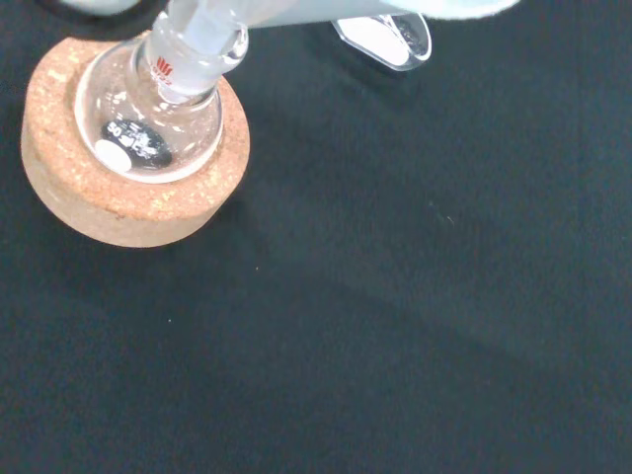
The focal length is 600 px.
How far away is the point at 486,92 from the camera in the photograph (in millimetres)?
369

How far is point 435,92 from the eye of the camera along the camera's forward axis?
346 mm

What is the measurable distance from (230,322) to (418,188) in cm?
12.9

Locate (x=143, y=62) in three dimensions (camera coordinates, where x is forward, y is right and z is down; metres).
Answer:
(0.186, -0.053, -0.054)

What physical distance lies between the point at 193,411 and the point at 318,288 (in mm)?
75

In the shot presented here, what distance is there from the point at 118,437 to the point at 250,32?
19.3 cm

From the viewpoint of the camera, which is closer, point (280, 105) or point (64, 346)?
point (64, 346)

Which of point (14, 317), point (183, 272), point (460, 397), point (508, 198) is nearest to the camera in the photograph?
point (14, 317)

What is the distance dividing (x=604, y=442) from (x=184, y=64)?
28.2 centimetres

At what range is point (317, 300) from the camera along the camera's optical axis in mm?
261

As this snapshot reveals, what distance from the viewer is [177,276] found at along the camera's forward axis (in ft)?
0.769

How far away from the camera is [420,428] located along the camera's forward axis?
10.41 inches

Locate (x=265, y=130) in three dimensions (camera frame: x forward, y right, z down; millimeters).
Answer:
(279, -25, -50)

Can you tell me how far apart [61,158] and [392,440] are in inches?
6.70

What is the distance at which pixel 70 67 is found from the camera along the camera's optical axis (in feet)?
0.688

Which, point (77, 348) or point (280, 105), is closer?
point (77, 348)

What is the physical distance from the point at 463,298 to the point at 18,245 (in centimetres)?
20.1

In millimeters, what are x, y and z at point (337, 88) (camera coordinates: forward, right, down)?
(310, 9, -77)

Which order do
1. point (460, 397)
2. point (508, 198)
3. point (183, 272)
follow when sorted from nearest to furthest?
point (183, 272), point (460, 397), point (508, 198)

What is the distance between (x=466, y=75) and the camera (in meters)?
0.365

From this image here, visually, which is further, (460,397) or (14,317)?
(460,397)

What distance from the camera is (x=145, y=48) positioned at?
18.2 centimetres

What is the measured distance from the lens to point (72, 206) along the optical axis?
20.6 centimetres
